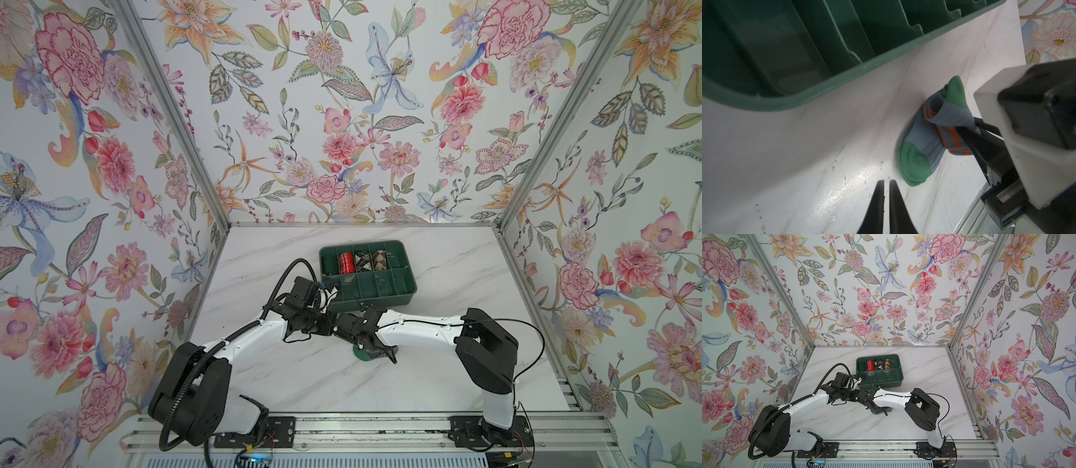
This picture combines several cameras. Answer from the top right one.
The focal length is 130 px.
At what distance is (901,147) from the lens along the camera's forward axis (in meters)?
0.184

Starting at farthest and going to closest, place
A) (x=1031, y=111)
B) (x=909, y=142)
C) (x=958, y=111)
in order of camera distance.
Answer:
(x=909, y=142), (x=958, y=111), (x=1031, y=111)

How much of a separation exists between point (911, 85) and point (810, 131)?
14.2cm

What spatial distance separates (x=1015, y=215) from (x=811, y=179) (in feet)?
0.607

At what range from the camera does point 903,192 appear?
0.189 metres

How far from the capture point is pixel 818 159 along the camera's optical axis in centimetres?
13.5

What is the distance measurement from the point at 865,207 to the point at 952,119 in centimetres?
15.0

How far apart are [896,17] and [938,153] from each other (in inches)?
7.45

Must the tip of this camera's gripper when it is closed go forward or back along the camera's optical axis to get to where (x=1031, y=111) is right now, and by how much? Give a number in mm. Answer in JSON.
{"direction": "back", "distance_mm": 30}

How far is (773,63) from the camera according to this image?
4.57 inches

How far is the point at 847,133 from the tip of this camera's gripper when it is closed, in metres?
0.078

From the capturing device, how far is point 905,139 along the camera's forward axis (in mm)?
186

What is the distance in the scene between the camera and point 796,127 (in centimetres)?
12.6

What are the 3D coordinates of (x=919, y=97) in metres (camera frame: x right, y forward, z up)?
(0.051, 0.205, 0.023)

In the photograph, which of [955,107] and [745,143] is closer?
[745,143]

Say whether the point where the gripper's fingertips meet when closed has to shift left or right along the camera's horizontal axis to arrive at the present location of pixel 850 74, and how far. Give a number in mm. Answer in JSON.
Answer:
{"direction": "left", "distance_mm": 18}

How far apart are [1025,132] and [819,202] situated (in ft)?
0.577

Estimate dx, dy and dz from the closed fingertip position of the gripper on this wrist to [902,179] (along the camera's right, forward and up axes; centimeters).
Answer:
(2.2, 9.4, -3.7)

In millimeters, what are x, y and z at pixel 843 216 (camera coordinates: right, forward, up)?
(-49, 148, -108)

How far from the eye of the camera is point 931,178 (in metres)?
0.218

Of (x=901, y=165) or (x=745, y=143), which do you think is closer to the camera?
(x=745, y=143)

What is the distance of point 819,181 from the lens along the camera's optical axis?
0.136 m

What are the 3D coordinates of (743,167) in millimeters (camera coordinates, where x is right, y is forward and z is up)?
(-118, 108, -41)

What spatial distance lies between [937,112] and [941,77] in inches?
3.19

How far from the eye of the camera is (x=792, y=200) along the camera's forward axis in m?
0.124

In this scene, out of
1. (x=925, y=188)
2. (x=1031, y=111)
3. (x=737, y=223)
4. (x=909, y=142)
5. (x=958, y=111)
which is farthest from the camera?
(x=925, y=188)

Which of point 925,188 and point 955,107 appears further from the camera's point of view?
point 925,188
